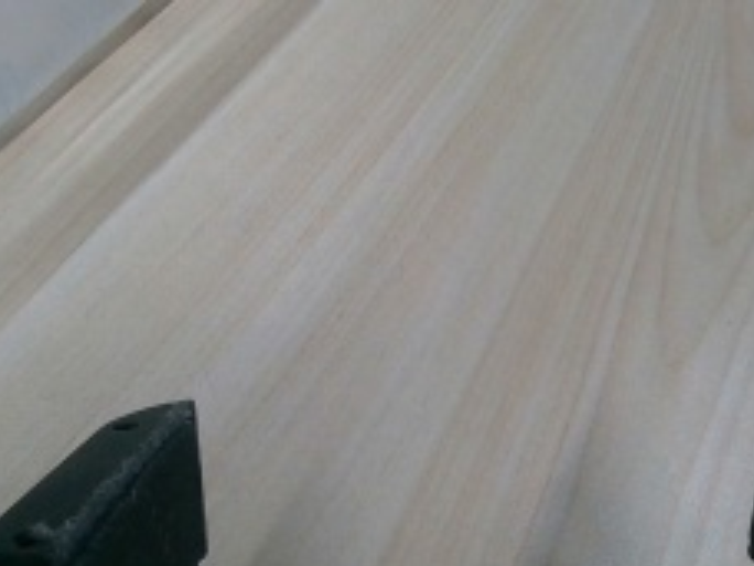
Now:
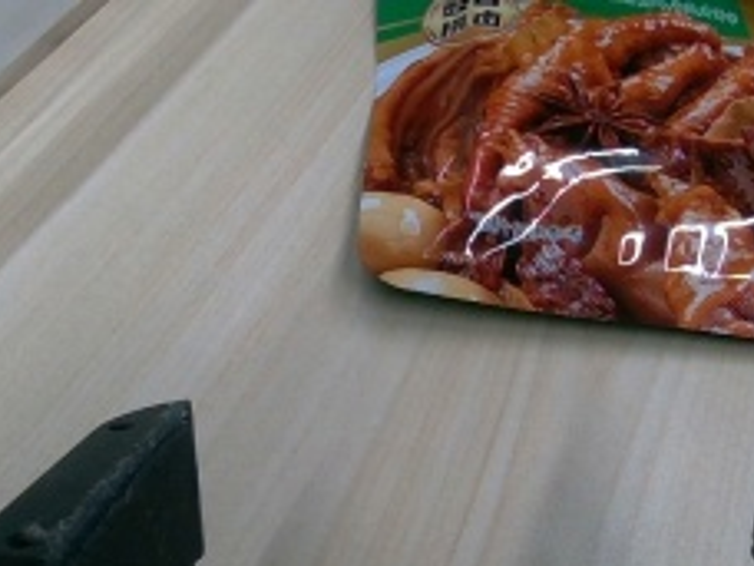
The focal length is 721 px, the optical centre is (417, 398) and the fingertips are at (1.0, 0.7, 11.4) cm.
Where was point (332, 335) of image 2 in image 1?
[414, 316]
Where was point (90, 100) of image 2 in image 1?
[177, 77]
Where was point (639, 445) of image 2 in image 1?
[712, 437]
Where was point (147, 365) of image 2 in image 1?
[231, 335]
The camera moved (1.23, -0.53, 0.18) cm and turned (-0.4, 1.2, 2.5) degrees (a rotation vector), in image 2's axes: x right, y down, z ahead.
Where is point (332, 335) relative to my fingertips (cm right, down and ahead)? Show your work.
In image 1: (414, 316)
Lens distortion: small
With the camera's turn undone = (414, 316) rotated by (0.4, -1.2, -2.5) degrees = (395, 311)
Parallax in x = 395 - 332 = 63 px
Pixels from centre = 395 - 417 = -22 px
Depth = (focal length * move right - pixels from centre * move ahead) / parallax = (721 * 1.23 - (-22) * 0.18) / 63 = (886.83 - (-3.96)) / 63 = 890.79 / 63 = 14.1 cm
Right of the camera = (x - centre x) * depth / focal length = (332 - 417) * 14.1 / 721 = -1.7 cm
Down from the camera = (y - centre y) * depth / focal length = (335 - 398) * 14.1 / 721 = -1.2 cm
Offset = (right, down, depth) - fingertips = (-1.7, -1.2, 14.1) - (1.0, 0.7, 11.4) = (-2.7, -1.9, 2.7) cm
Between the fingers? no
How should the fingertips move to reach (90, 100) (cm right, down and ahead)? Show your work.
In image 1: (177, 77)
Lens distortion: small
With the camera's turn undone = (177, 77) rotated by (0.4, -1.2, -2.5) degrees = (145, 80)
Parallax in x = 145 - 90 = 55 px
Pixels from centre = 145 - 417 = -272 px
Depth = (focal length * move right - pixels from centre * move ahead) / parallax = (721 * 1.23 - (-272) * 0.18) / 55 = (886.83 - (-48.96)) / 55 = 935.79 / 55 = 17.0 cm
Right of the camera = (x - centre x) * depth / focal length = (90 - 417) * 17.0 / 721 = -7.7 cm
Down from the camera = (y - centre y) * depth / focal length = (100 - 398) * 17.0 / 721 = -7.0 cm
Offset = (right, down, depth) - fingertips = (-7.7, -7.0, 17.0) - (1.0, 0.7, 11.4) = (-8.7, -7.7, 5.6) cm
Between the fingers? no
